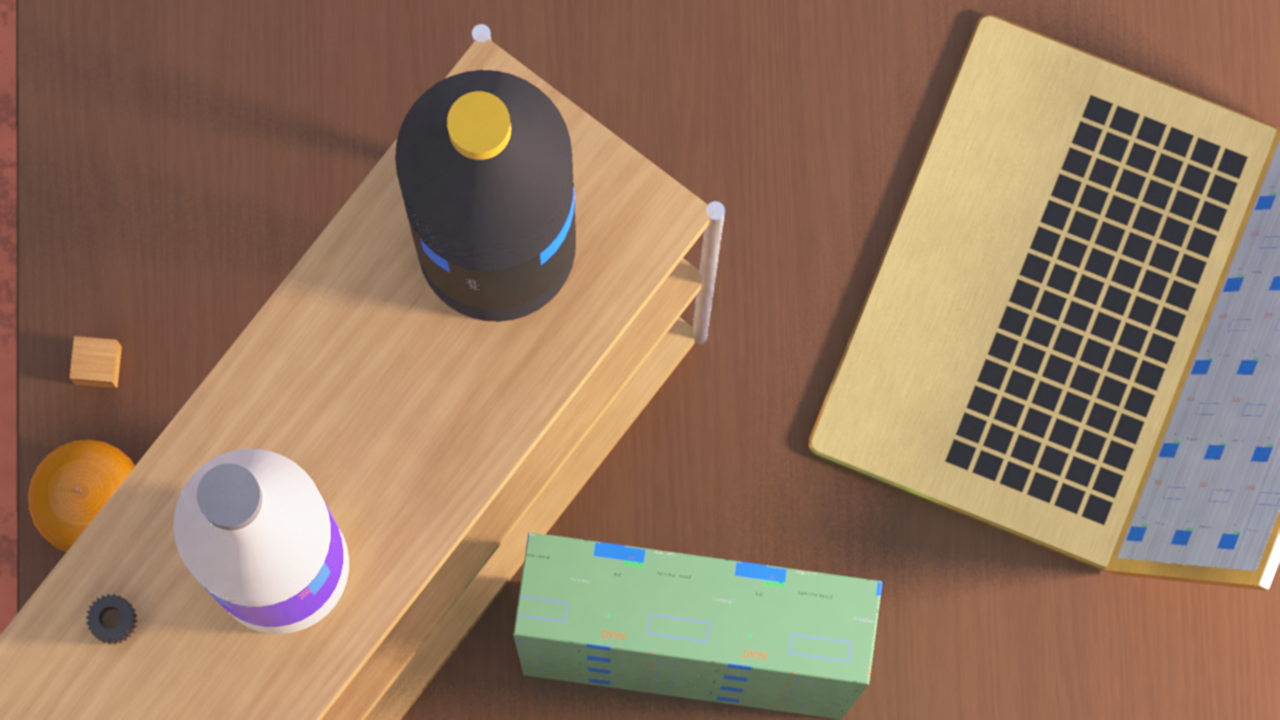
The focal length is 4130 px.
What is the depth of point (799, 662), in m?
2.386
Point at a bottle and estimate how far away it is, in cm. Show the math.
Location: (261, 540)
Opposite edges: (205, 587), (320, 495)
Size in pixels = sqrt((320 - 205)^2 + (587 - 495)^2) = 147 px
True size: about 7.3 cm
Distance = focal length * true size / size in pixels = 4130 * 7.3 / 147 = 205.1 cm
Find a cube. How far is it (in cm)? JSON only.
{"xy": [95, 362], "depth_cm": 267.0}
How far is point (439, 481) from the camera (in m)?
2.257
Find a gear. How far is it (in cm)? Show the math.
Location: (121, 628)
Opposite edges: (92, 602), (130, 634)
Size in pixels = sqrt((130 - 92)^2 + (634 - 602)^2) = 50 px
True size: about 2.7 cm
Distance = focal length * true size / size in pixels = 4130 * 2.7 / 50 = 223.0 cm
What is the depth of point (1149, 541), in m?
2.632
